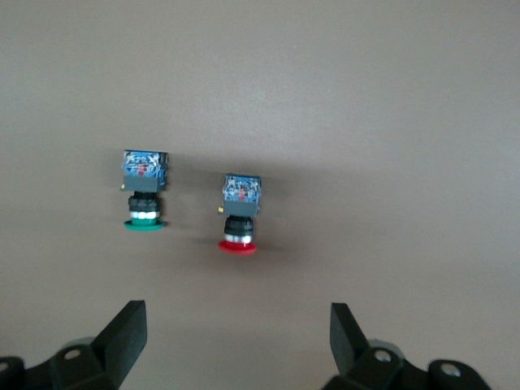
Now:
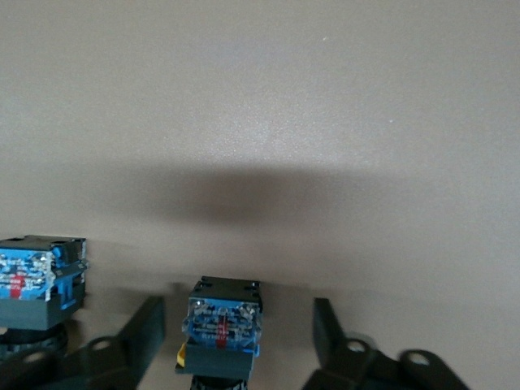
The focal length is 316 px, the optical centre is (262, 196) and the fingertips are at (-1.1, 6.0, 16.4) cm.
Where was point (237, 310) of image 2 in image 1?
[249, 182]
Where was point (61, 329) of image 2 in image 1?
[156, 198]
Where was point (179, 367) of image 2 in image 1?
[220, 213]
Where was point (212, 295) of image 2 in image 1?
[237, 175]
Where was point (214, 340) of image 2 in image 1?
[237, 197]
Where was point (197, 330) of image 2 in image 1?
[229, 192]
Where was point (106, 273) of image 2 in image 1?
[177, 171]
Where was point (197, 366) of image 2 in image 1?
[229, 210]
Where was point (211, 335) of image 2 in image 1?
[236, 195]
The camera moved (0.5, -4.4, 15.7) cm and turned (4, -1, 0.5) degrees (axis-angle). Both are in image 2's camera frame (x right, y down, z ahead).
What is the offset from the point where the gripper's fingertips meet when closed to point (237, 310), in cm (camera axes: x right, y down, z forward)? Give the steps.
Same point in image 1: (249, 182)
Lens distortion: small
Corrected for the turn = (249, 182) rotated by (-4, 1, -0.5) degrees = (255, 204)
Disparity in y = 204 - 310 = -106 px
Pixels from centre = 204 - 196 = 8 px
Depth = (focal length × move down - pixels from centre × move ahead) / disparity = (316 × (-4.4) - 8 × 15.7) / (-106) = (-1390.4 - 125.6) / (-106) = -1516 / (-106) = 14.3 cm
Right of the camera = (x - centre x) × depth / focal length = (237 - 262) × 14.3 / 316 = -1.1 cm
Down from the camera = (y - centre y) × depth / focal length = (310 - 196) × 14.3 / 316 = 5.2 cm
Offset = (right, down, depth) - fingertips = (-1.1, 5.2, 14.3) - (-1.1, 6.0, 16.4) = (0.0, -0.8, -2.1) cm
If I closed now, would that point be between the fingertips? yes
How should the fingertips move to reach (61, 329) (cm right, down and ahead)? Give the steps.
Same point in image 1: (156, 198)
Lens distortion: small
Corrected for the turn = (156, 198) rotated by (-4, 1, -0.5) degrees = (162, 221)
Disparity in y = 221 - 329 = -108 px
Pixels from centre = 221 - 196 = 25 px
Depth = (focal length × move down - pixels from centre × move ahead) / disparity = (316 × (-4.4) - 25 × 15.7) / (-108) = (-1390.4 - 392.5) / (-108) = -1782.9 / (-108) = 16.5 cm
Right of the camera ≈ -10.6 cm
Down from the camera ≈ 7.1 cm
Offset = (right, down, depth) - fingertips = (-10.6, 7.1, 16.5) - (-1.1, 6.0, 16.4) = (-9.5, 1.1, 0.1) cm
If I closed now, would that point be between the fingertips? no
